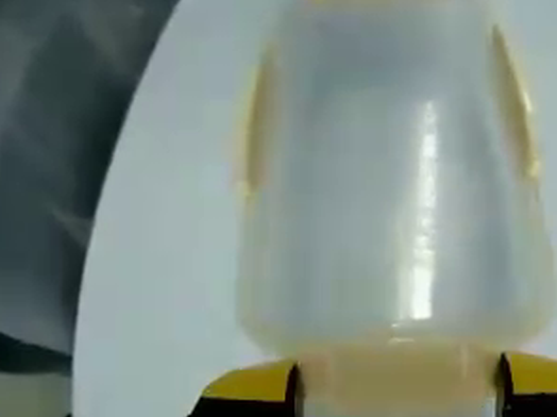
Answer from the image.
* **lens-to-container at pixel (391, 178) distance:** 20 cm
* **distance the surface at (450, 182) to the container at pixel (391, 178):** 3 cm
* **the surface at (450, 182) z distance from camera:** 19 cm
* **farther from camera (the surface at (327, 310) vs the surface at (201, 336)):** the surface at (201, 336)
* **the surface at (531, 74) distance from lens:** 23 cm
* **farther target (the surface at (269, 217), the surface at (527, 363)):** the surface at (269, 217)
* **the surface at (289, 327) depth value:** 20 cm
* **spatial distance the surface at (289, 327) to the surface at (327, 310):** 2 cm
